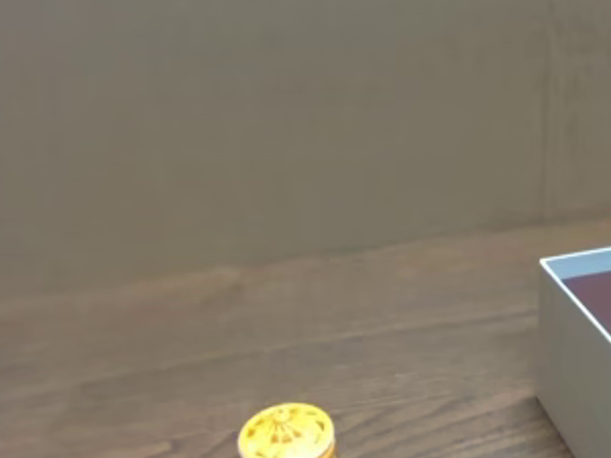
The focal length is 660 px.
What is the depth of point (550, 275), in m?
0.340
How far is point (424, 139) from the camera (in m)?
0.574
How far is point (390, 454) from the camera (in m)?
0.366
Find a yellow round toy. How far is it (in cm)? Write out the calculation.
Pixel: (288, 436)
Opposite edges: (239, 449), (335, 449)
Apparent size = 335 - 239 = 96 px
True size: about 4.9 cm
Distance from the camera = focal length * true size / apparent size = 660 * 4.9 / 96 = 33.7 cm
